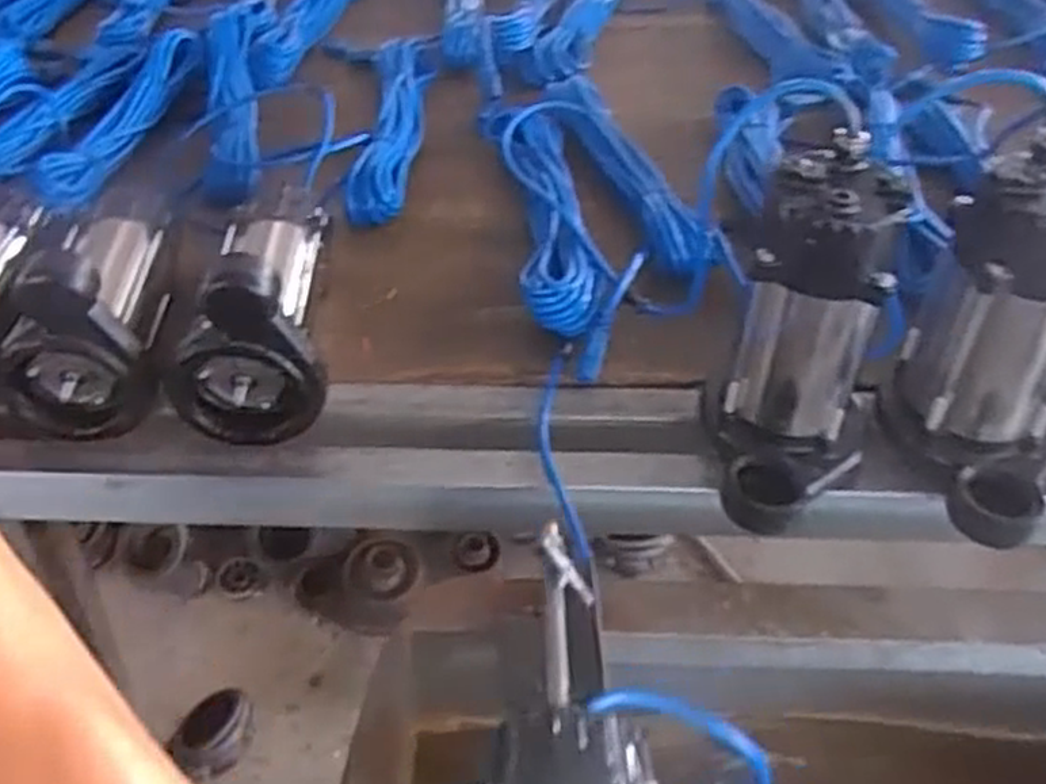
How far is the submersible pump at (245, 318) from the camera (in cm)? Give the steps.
Opposite edges: (245, 205), (245, 446)
True span: about 20.1 cm
Span in the image = 446 - 205 = 241 px
Focal length: about 990 px
Depth = focal length * true span / span in the image = 990 * 20.1 / 241 = 82.6 cm
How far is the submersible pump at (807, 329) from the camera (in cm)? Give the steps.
Opposite edges: (848, 124), (761, 534)
True span: about 29.0 cm
Span in the image = sqrt((848 - 761)^2 + (534 - 124)^2) = 419 px
Depth = focal length * true span / span in the image = 990 * 29.0 / 419 = 68.5 cm
